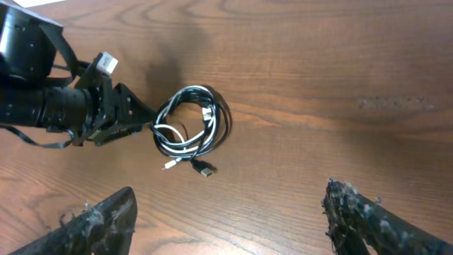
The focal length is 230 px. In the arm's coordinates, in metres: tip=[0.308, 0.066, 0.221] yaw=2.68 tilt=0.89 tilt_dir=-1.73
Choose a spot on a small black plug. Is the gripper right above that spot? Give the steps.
Small black plug: pixel (202, 166)
Spot straight below the gripper: (286, 222)
Error right in the image: about -0.118 m
Error up in the image: about 0.078 m
Image right, in the arm's axes = (cos(yaw), sin(yaw)) = (cos(2.68), sin(2.68)) = (-0.895, 0.445)
Image up, in the arm's axes = (-sin(yaw), cos(yaw)) = (-0.445, -0.895)
Move = error right * image right + error up * image up = -0.118 * (-0.895, 0.445) + 0.078 * (-0.445, -0.895) = (0.071, -0.122) m
Target = tip + move = (0.308, 0.066) + (0.071, -0.122) = (0.379, -0.056) m
Distance to move = sqrt(0.071^2 + (-0.122)^2) = 0.141 m
Lined up (within 0.02 m)? 0.141 >= 0.02, so no
